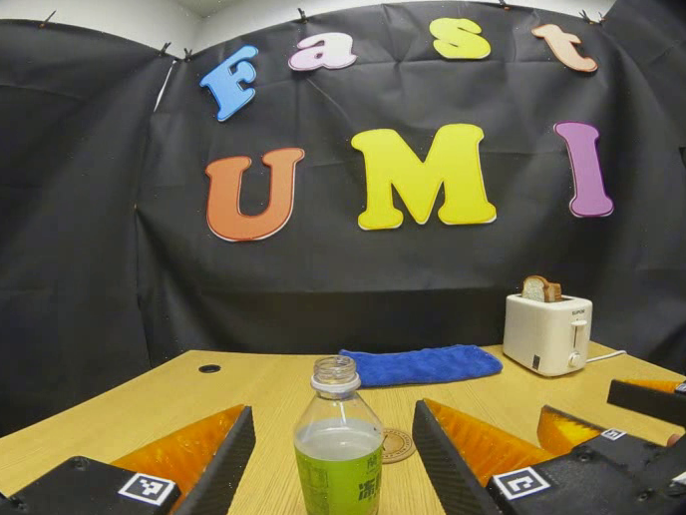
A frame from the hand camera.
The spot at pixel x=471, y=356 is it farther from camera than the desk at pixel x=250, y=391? Yep
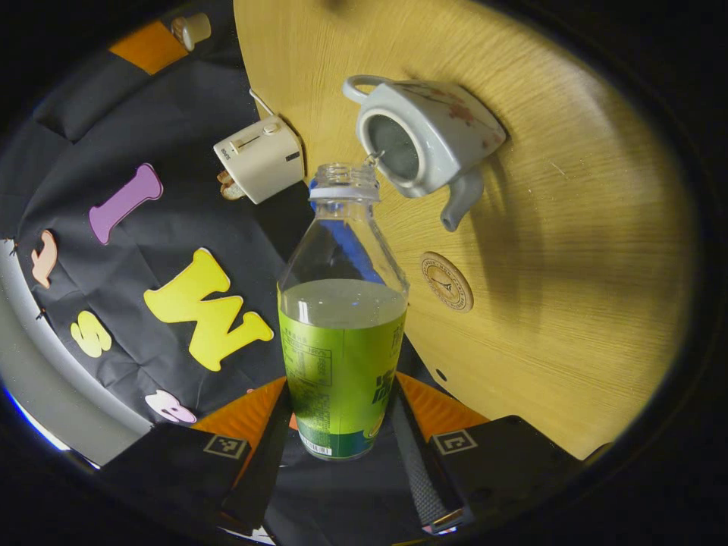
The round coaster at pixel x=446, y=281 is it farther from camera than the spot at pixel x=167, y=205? Nope
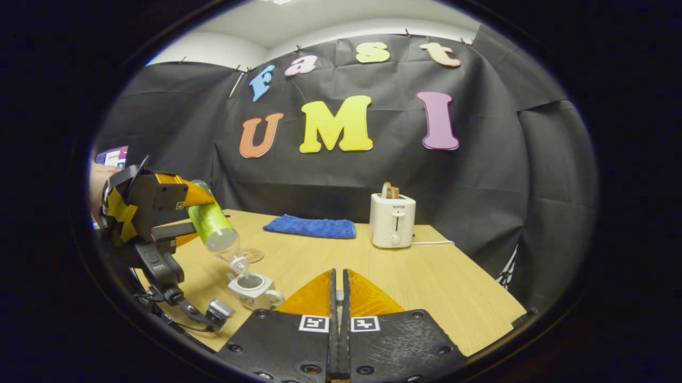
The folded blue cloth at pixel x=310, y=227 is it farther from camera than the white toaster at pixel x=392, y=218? Yep
